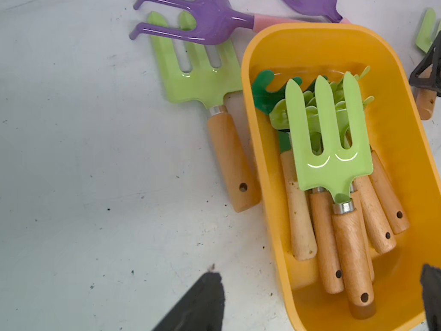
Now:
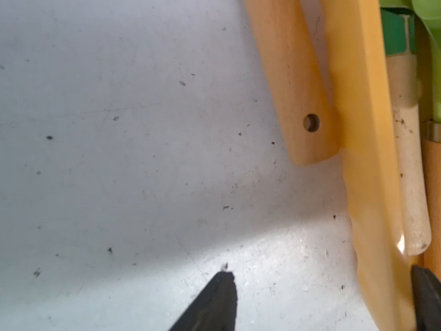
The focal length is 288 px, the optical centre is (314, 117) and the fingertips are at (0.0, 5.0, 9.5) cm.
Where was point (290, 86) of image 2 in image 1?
[232, 171]
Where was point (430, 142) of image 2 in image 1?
[309, 194]
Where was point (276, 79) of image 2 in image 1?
[225, 168]
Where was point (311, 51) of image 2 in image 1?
[242, 154]
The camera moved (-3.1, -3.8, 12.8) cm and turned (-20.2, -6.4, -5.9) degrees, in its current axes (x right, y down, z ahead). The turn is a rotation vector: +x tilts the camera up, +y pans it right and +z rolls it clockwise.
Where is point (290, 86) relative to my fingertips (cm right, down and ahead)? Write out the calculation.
In image 1: (232, 171)
Lens distortion: small, but non-square pixels can throw off triangulation
Depth by eye ≈ 11.3 cm
Right of the camera = (x − centre x) × depth ÷ focal length = (290 − 314) × 11.3 ÷ 288 = -0.9 cm
Down from the camera = (y − centre y) × depth ÷ focal length = (86 − 117) × 11.3 ÷ 288 = -1.2 cm
From the fingertips = (right, down, depth) − fingertips = (-0.9, -1.2, 11.3) − (0.0, 5.0, 9.5) = (-0.9, -6.2, 1.8) cm
Between the fingers? no
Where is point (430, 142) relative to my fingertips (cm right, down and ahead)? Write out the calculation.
In image 1: (309, 194)
Lens distortion: small
With the camera's turn undone = (309, 194) rotated by (20.2, 6.4, 5.9) degrees = (339, 92)
Disparity in x = 339 − 430 = -91 px
Pixels from centre = 339 − 314 = 25 px
Depth = (focal length × move right − pixels from centre × move ahead) ÷ disparity = (288 × (-3.1) − 25 × 12.8) ÷ (-91) = (-892.8 − 320) ÷ (-91) = -1212.8 ÷ (-91) = 13.3 cm
Right of the camera = (x − centre x) × depth ÷ focal length = (430 − 314) × 13.3 ÷ 288 = 5.4 cm
Down from the camera = (y − centre y) × depth ÷ focal length = (142 − 117) × 13.3 ÷ 288 = 1.2 cm
From the fingertips = (right, down, depth) − fingertips = (5.4, 1.2, 13.3) − (0.0, 5.0, 9.5) = (5.4, -3.8, 3.8) cm
Between the fingers? no
